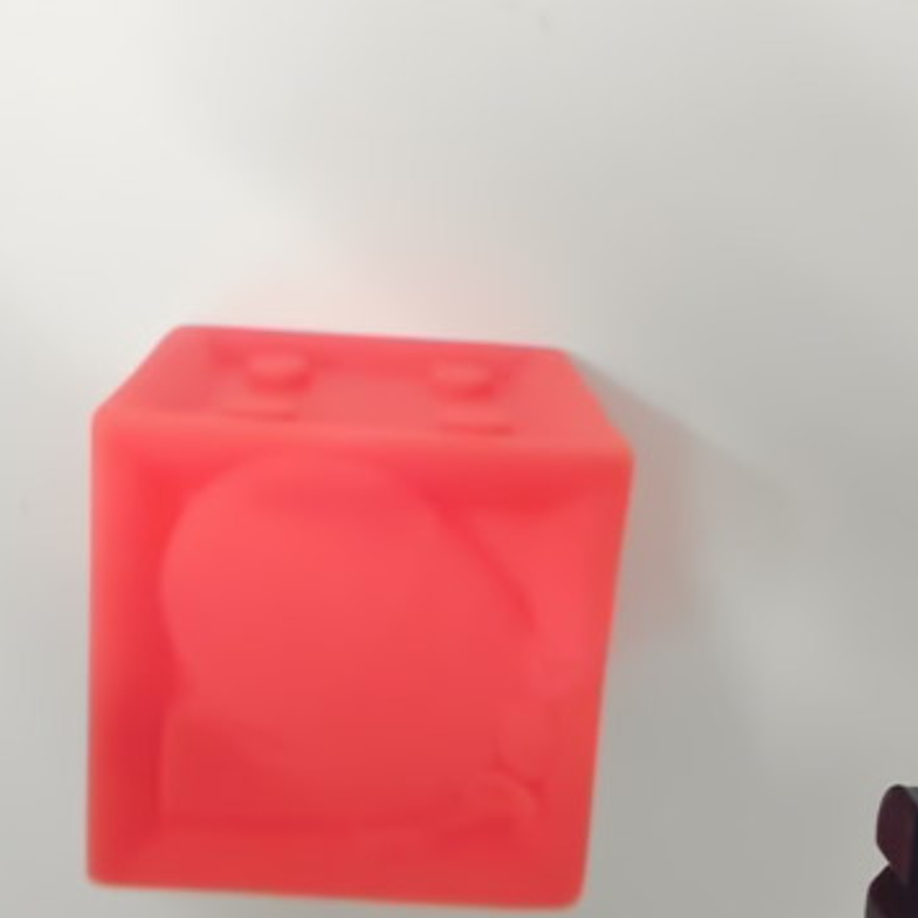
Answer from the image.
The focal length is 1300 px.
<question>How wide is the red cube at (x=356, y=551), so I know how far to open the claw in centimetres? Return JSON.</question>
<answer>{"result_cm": 5.3}</answer>
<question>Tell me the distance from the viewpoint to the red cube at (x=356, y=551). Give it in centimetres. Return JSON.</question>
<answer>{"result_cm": 13.3}</answer>
